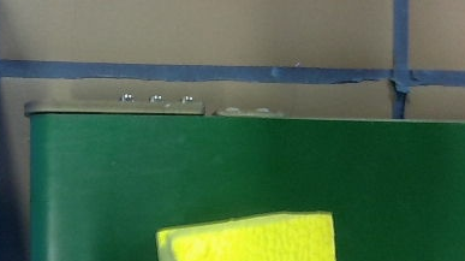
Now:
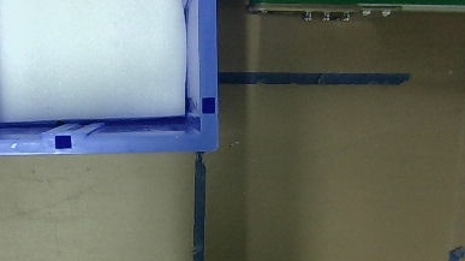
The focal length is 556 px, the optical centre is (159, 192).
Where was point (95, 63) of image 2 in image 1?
out of view
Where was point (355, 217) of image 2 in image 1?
out of view
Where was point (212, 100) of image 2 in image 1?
out of view
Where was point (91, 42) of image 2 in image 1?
out of view
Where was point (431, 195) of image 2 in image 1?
out of view
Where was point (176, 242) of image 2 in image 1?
out of view
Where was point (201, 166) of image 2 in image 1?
out of view
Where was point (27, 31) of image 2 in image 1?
out of view
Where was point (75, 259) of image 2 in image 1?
out of view
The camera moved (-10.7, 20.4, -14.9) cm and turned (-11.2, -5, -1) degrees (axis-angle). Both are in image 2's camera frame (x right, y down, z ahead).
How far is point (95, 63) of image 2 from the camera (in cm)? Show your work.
In image 1: out of view, so can't triangulate
Estimated depth: about 45.4 cm
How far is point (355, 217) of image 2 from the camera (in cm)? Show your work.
In image 1: out of view, so can't triangulate
Estimated depth: about 50.9 cm
